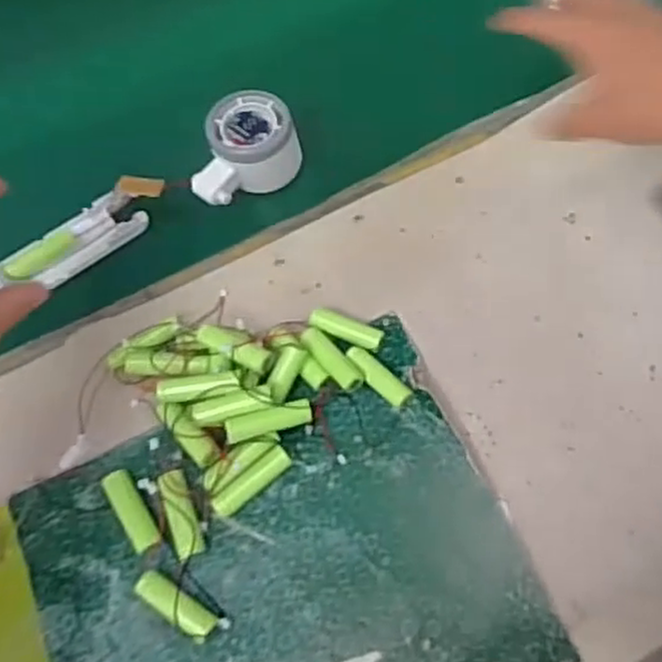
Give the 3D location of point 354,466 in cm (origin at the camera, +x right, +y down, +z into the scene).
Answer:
(1.7, 7.9, 44.7)

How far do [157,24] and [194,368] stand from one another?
0.472m

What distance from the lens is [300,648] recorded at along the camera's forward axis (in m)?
0.418

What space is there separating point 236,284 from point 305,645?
22.4 centimetres

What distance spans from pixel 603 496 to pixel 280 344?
0.216 m

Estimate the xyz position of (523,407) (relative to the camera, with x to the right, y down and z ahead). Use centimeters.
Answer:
(12.1, 4.7, 44.1)

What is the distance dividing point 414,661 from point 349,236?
0.867 ft

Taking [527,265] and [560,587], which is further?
[527,265]

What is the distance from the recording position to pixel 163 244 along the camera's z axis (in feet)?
1.852

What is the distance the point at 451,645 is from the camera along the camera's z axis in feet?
1.320

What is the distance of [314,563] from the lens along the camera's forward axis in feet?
1.419

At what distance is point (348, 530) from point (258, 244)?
0.205 meters

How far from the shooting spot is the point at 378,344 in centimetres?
45.8

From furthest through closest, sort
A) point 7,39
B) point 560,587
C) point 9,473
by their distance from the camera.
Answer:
point 7,39, point 9,473, point 560,587

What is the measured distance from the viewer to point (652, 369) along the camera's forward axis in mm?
434

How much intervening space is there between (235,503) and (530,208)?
0.270 m

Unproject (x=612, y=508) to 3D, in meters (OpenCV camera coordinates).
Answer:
(0.165, 0.103, 0.408)

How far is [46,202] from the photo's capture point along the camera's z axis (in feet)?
2.727

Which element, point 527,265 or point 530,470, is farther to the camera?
point 527,265

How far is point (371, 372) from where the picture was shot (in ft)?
1.488

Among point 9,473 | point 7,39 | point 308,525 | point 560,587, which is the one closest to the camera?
point 560,587

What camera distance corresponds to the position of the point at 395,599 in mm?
417

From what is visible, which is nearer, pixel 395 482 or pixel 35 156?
pixel 395 482
